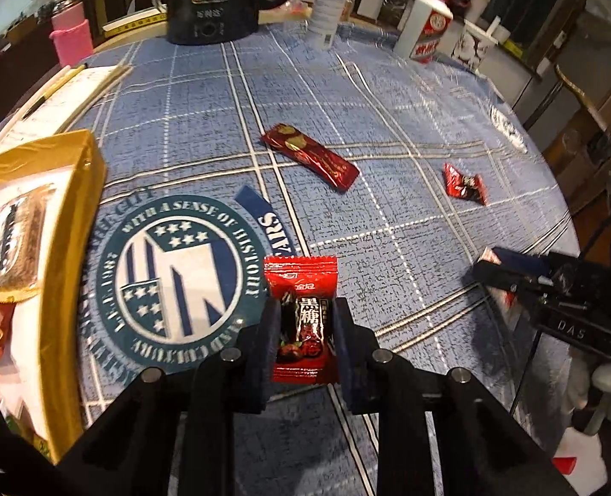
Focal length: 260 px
Input: Work out how far pixel (x=239, y=110) is from pixel (x=190, y=118). In centimeters, please.
Output: 4.8
Input: Check whether the distance from the camera to pixel (x=447, y=288) is below 10 centimeters. (yes/no)
Output: No.
Input: What's the z-distance of pixel (x=239, y=110) from the camera in centimeters?
Output: 21.9
